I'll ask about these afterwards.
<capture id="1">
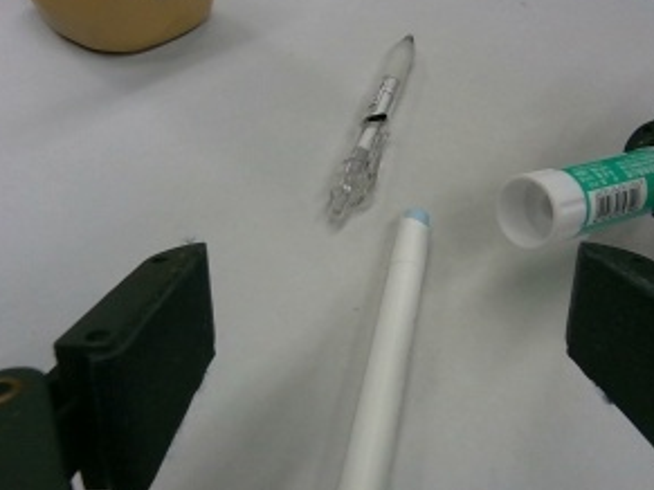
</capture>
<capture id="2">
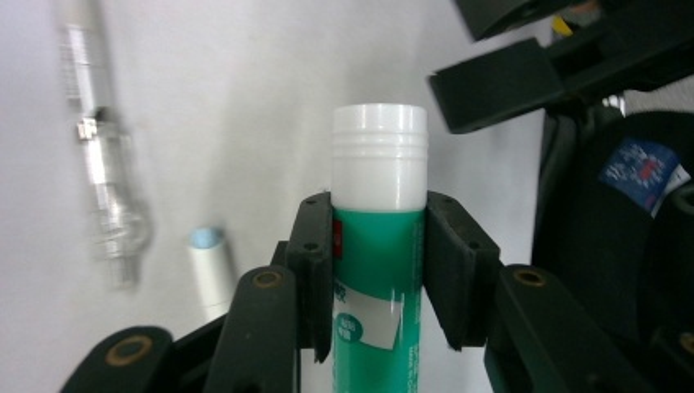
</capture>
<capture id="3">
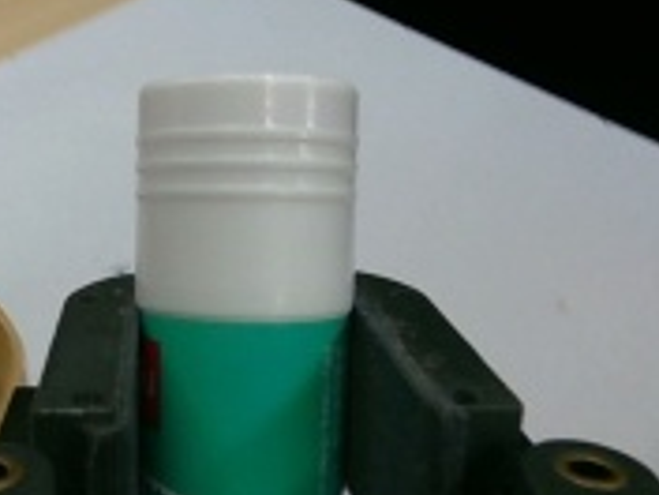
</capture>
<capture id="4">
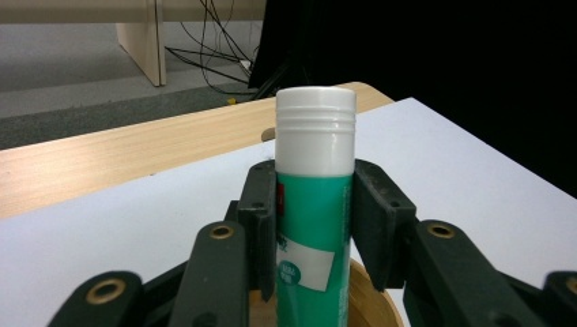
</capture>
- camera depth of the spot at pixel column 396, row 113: 41.6 cm
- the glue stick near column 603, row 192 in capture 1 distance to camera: 15.5 cm
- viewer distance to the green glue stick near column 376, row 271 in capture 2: 8.0 cm
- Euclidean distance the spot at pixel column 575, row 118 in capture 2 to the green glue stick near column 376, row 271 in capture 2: 31.4 cm
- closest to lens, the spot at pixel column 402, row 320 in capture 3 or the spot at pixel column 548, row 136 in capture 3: the spot at pixel column 402, row 320 in capture 3
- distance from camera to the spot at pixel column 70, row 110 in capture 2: 13.5 cm
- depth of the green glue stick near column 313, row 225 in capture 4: 8.0 cm
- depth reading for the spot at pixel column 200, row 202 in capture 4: 23.2 cm
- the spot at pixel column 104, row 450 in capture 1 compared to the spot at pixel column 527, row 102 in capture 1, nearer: the spot at pixel column 104, row 450 in capture 1
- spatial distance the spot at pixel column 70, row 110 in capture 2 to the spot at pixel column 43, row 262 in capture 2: 5.8 cm
